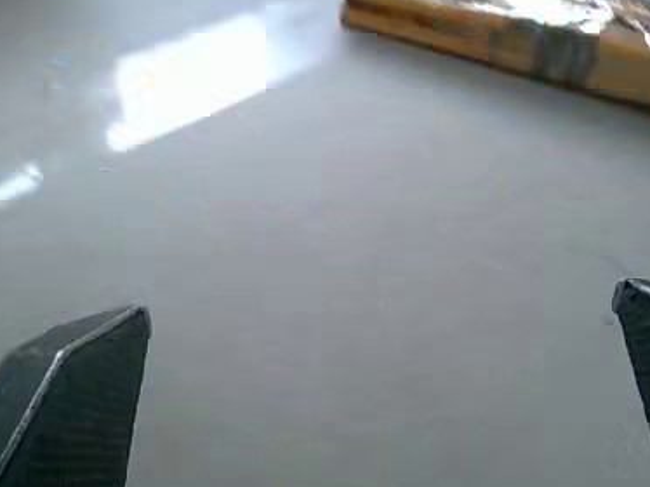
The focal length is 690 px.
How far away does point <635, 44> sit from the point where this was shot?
24.5 centimeters
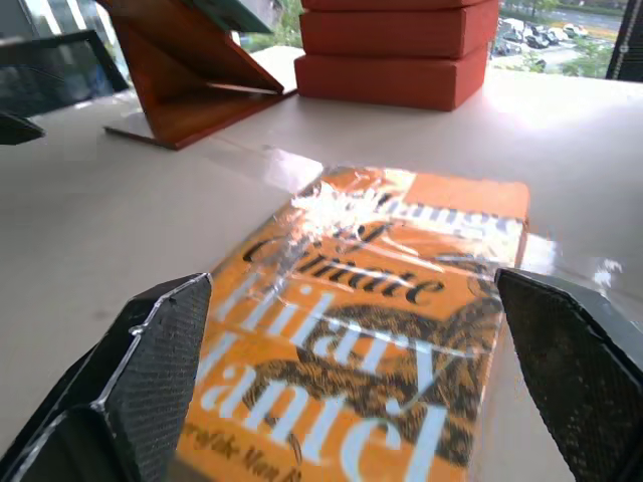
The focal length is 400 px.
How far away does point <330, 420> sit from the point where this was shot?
14.4 centimeters
